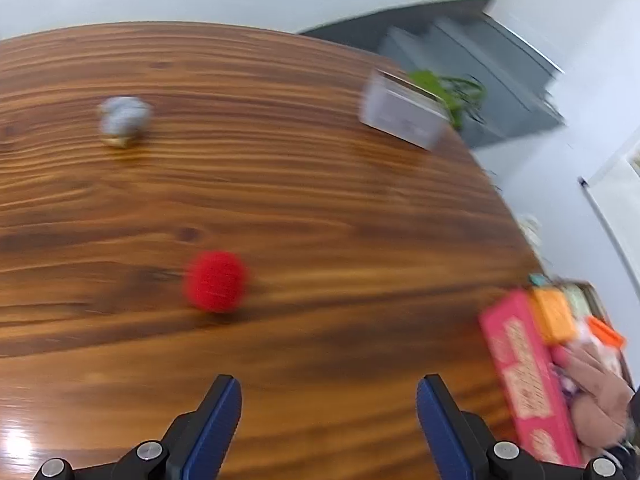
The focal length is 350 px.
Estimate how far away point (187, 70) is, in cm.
38.3
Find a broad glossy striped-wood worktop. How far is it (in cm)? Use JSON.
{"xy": [37, 288], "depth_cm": 19.1}
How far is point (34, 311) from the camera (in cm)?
18.3
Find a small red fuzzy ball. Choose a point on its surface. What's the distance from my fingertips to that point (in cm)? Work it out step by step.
Where the fingertips would meet: at (328, 381), depth ≈ 13.1 cm
Small red fuzzy ball: at (216, 289), depth ≈ 21.3 cm
Ahead = object depth − fingertip depth = 21.3 − 13.1 = 8.2 cm
Right of the fingertips ≈ -7.0 cm
Down from the fingertips ≈ -3.5 cm
Distance = √(ahead² + right² + down²) = √(8.2² + (-7.0)² + (-3.5)²) = 11.3 cm
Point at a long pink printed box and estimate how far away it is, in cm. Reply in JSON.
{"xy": [530, 380], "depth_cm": 26.4}
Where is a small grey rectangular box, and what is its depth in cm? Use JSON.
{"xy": [401, 113], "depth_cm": 42.1}
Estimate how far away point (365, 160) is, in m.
0.396
